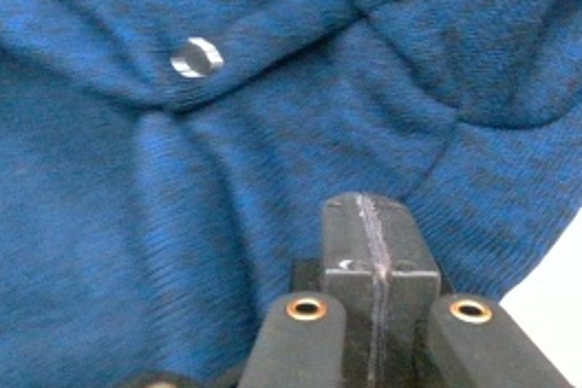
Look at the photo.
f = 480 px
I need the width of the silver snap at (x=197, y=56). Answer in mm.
Best guess: 16 mm.

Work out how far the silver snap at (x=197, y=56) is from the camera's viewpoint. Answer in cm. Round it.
Close to 17 cm.

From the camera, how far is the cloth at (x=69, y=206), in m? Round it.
It's 0.17 m away.

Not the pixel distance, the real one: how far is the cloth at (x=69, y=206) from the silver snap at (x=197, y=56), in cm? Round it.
I'd say 7 cm.

